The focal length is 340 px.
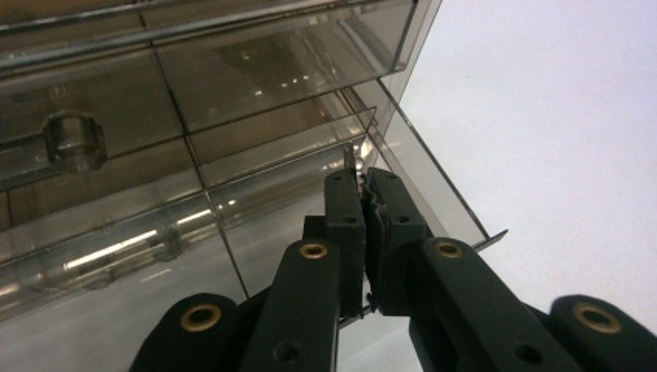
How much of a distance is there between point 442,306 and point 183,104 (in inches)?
3.07

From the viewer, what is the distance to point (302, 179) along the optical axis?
0.561 feet

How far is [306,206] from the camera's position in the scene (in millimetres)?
172

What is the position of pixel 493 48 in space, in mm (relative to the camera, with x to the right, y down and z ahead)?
(126, -105, 256)

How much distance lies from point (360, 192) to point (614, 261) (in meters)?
0.168

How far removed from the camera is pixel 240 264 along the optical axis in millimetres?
154

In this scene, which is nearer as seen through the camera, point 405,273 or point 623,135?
point 405,273

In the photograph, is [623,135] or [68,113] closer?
[68,113]

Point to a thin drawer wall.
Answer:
[350, 166]

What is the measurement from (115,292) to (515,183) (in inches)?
8.34

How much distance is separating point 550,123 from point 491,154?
0.057 m

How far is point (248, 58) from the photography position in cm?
8.6

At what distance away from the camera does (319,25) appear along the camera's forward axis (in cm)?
8.9

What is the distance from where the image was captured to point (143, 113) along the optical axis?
0.276ft

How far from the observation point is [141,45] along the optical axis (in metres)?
0.070

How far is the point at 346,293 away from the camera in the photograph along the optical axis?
0.076 meters

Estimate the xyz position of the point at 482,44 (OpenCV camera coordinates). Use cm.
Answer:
(11.8, -10.9, 25.7)

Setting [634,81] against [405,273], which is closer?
[405,273]
